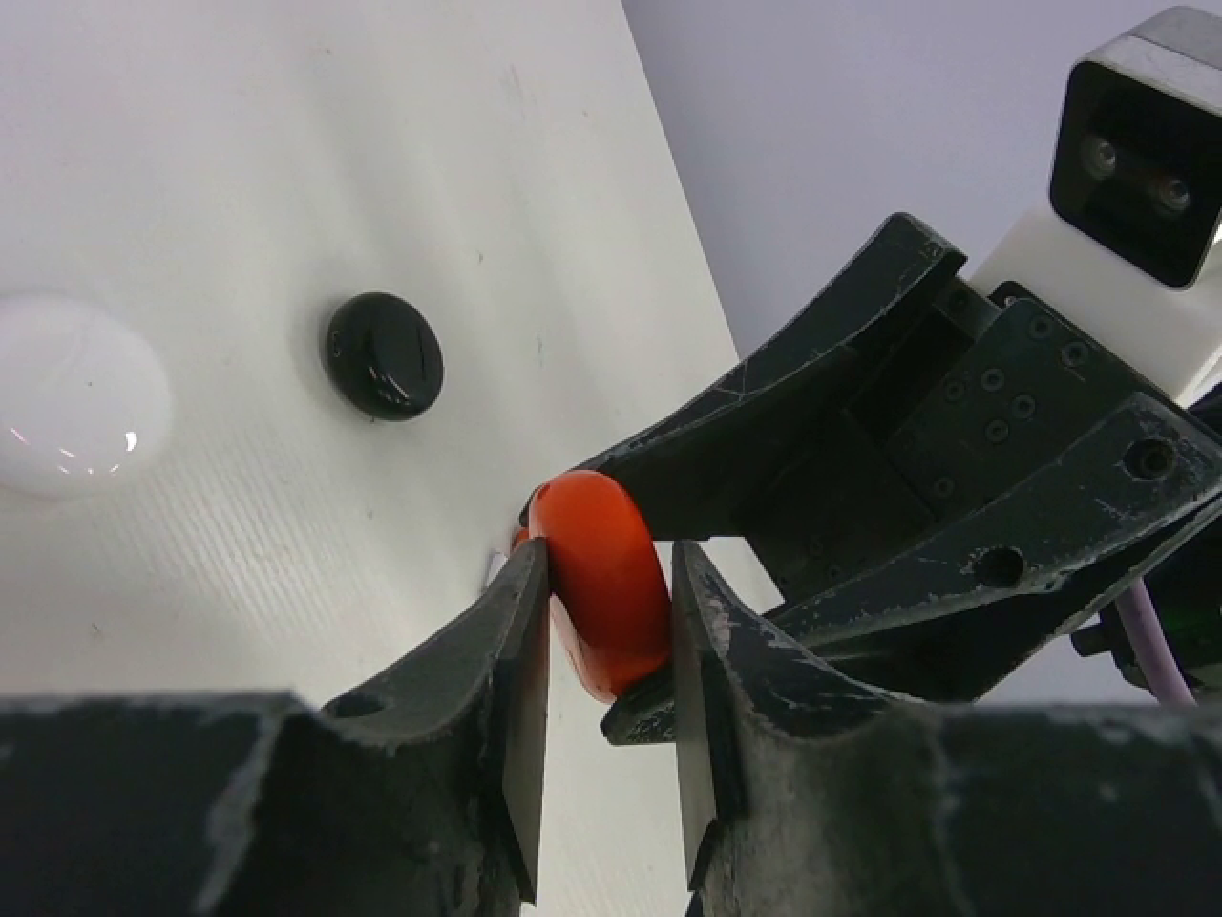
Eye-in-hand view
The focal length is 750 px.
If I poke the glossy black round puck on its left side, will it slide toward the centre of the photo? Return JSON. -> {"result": "yes"}
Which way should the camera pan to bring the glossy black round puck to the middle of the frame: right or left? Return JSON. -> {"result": "left"}
